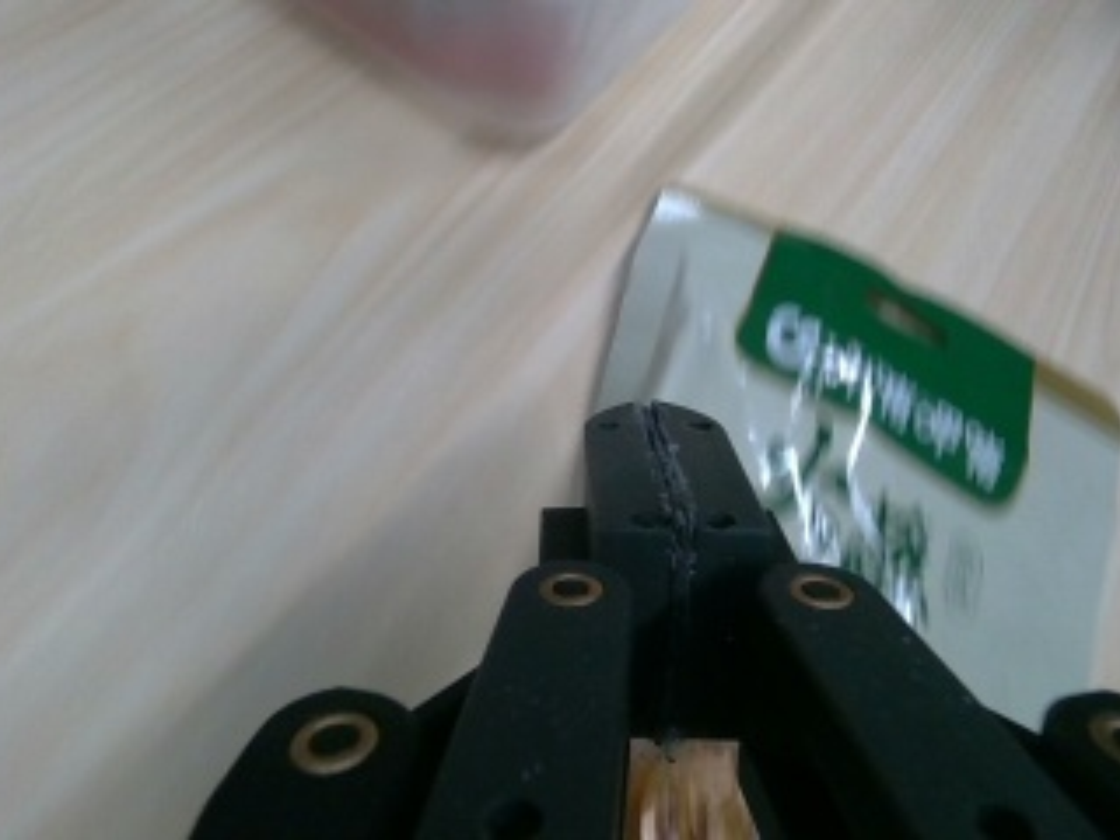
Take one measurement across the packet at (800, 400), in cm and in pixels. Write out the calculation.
Physical size ≈ 12.8 cm
Edges: (625, 293), (1102, 586)
Size in pixels = √((1102 − 625)² + (586 − 293)²) = 560 px
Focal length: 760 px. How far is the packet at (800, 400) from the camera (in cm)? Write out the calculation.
Depth = focal length × physical size ÷ size in pixels = 760 × 12.8 ÷ 560 = 17.4 cm
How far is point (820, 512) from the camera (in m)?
0.161
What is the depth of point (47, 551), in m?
0.131
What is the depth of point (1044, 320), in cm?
20.0
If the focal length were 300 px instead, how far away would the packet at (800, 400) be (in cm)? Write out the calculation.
Depth = focal length × physical size ÷ size in pixels = 300 × 12.8 ÷ 560 = 6.9 cm
